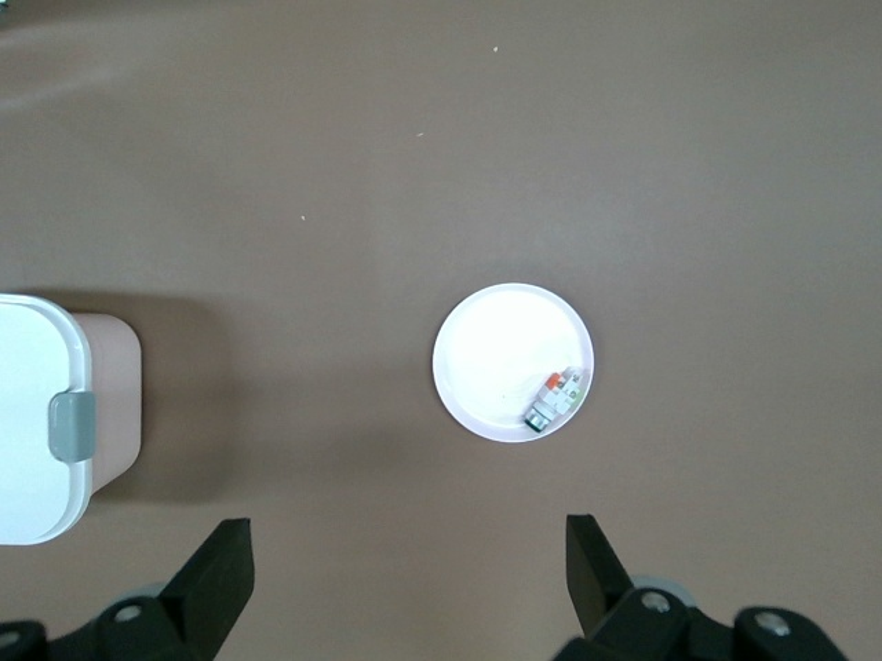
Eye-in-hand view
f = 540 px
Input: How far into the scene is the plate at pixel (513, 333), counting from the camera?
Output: Its depth is about 24.6 inches.
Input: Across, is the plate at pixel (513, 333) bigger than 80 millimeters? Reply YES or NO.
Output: YES
